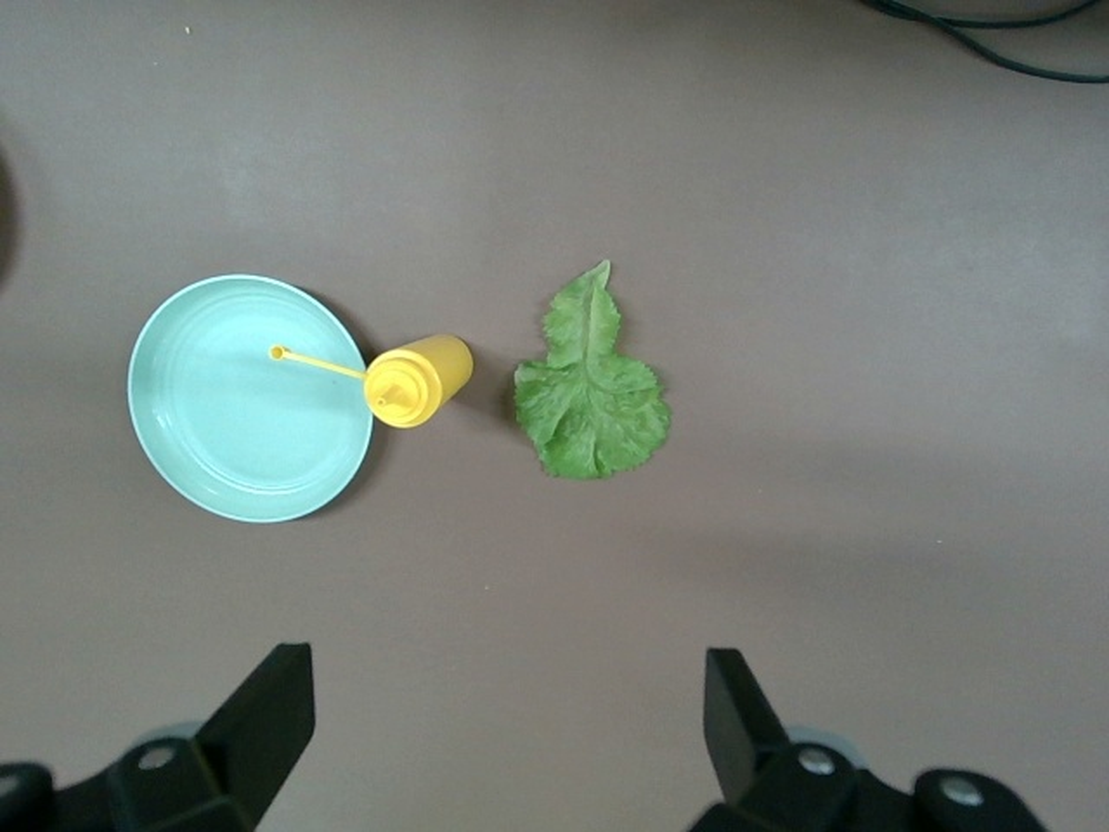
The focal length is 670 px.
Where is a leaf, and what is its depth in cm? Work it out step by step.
Location: (591, 408)
Edge pixels: (551, 311), (617, 470)
Size in the image = √((617 - 551)² + (470 - 311)²) = 172 px
True size ≈ 13.8 cm
Distance = focal length · true size / size in the image = 670 · 13.8 / 172 = 53.8 cm
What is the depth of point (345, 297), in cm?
53.5
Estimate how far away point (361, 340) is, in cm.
54.1
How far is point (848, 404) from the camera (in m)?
0.530
